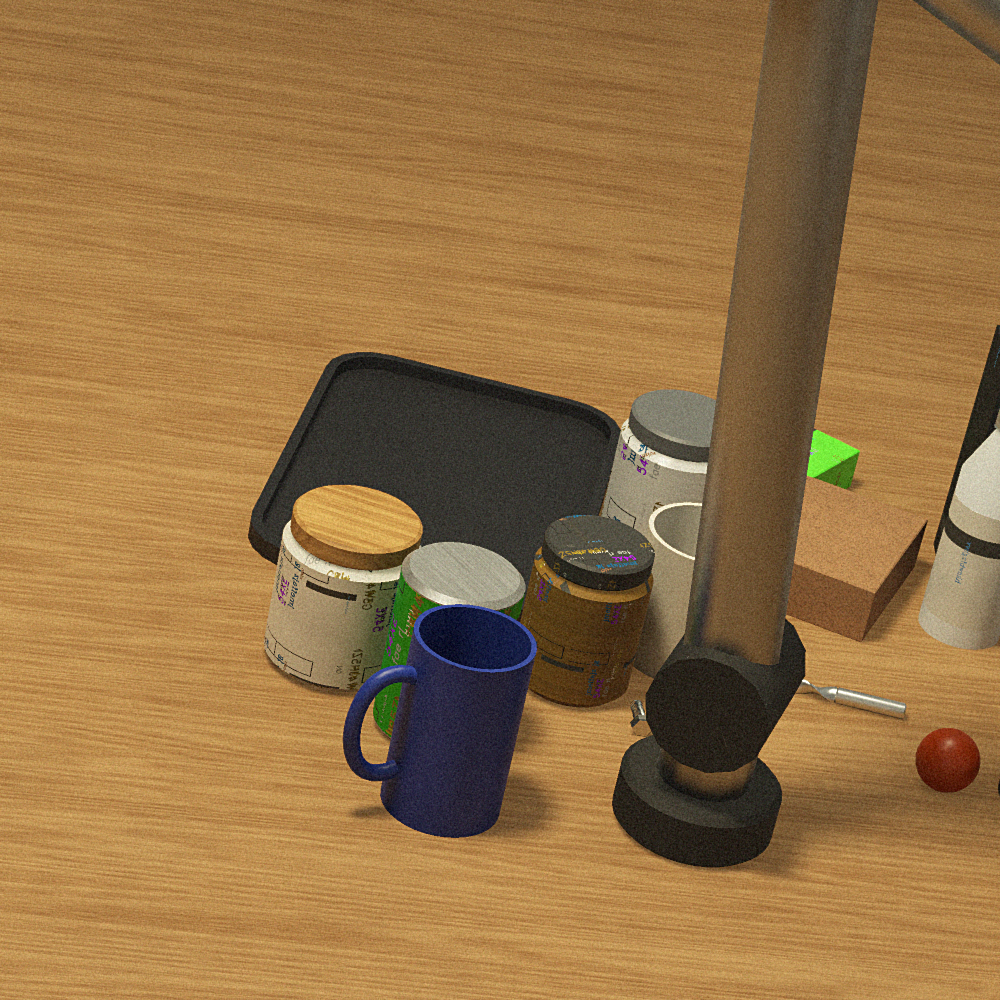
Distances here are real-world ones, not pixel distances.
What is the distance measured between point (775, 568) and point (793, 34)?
312mm

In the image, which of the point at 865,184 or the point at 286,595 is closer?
the point at 286,595

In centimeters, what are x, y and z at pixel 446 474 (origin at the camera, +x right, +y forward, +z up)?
(-3.7, 225.2, 1.7)

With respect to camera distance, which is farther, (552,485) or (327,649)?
(552,485)

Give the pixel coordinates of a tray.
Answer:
(443, 454)

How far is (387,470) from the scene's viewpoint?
7.352ft

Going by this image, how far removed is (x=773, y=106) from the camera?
171.5 cm

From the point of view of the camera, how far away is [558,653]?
2.005 metres

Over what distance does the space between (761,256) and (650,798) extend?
1.113 ft

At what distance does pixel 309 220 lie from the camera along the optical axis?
257.8 cm

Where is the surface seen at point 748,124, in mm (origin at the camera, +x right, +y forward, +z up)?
(222, 2930, 335)

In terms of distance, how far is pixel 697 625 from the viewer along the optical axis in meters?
1.859

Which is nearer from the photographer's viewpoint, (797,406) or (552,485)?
(797,406)

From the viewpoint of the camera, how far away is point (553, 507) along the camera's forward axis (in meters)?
2.239

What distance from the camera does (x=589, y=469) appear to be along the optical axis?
2297 millimetres

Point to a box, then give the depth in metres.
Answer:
(850, 558), 2.178 metres

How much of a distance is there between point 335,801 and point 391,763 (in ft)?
0.138

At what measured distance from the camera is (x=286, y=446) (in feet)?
7.293

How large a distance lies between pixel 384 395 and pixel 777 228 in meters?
0.644
